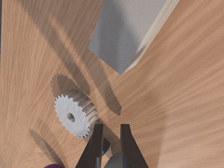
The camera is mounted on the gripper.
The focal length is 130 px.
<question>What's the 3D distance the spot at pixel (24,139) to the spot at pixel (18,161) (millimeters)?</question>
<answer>246 millimeters</answer>
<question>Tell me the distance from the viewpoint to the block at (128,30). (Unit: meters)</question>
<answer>0.069 meters</answer>
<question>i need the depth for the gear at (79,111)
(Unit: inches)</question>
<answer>5.4 inches</answer>
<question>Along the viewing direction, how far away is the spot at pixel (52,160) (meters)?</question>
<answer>0.284 meters</answer>
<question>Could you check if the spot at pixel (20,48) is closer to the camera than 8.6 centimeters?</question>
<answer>Nope</answer>
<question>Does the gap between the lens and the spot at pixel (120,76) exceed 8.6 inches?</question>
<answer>Nope</answer>
